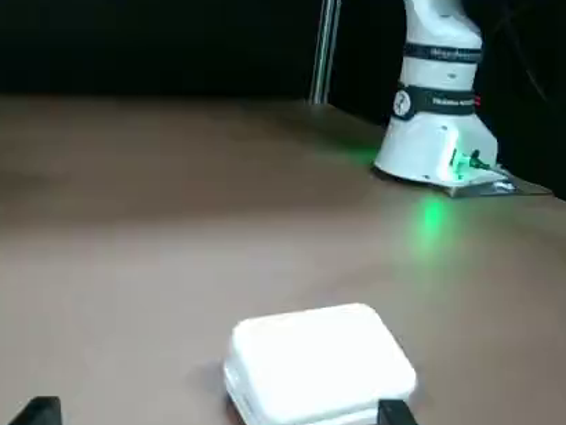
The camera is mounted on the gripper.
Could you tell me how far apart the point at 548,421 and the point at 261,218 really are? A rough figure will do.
15 inches
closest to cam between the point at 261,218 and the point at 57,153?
the point at 261,218
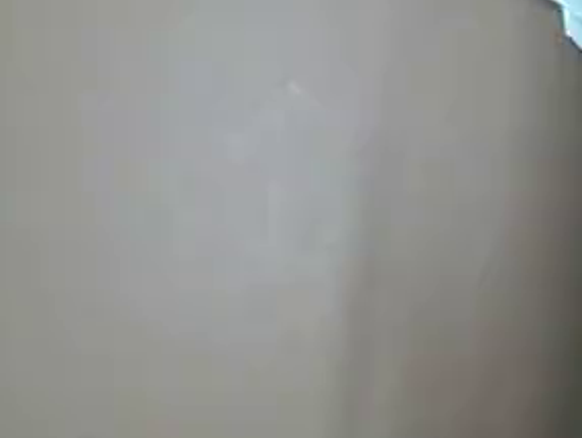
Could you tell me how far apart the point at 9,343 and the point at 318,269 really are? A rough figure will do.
10 inches
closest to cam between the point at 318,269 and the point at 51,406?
the point at 318,269
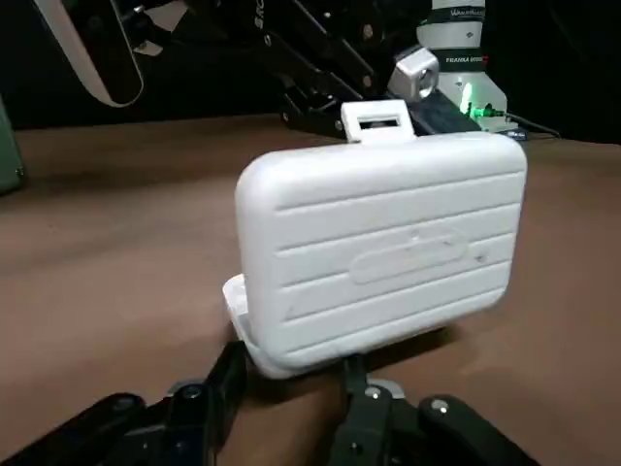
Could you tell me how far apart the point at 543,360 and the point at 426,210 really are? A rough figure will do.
4 inches
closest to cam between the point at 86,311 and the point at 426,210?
the point at 426,210
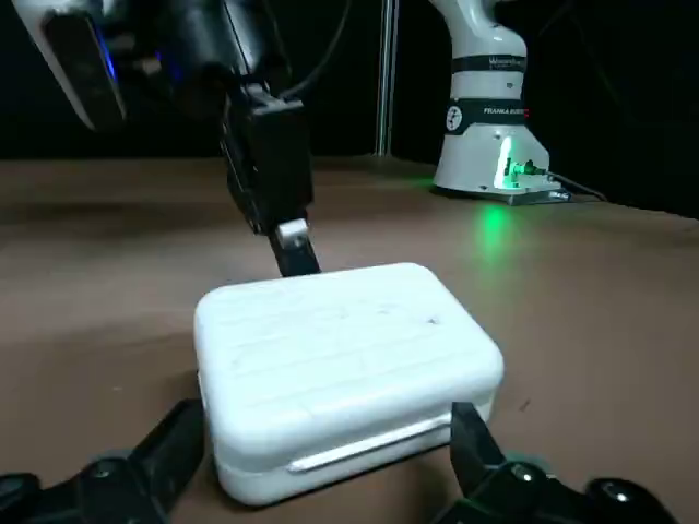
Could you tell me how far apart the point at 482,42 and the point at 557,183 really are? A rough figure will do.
10 inches
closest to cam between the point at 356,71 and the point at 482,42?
the point at 482,42
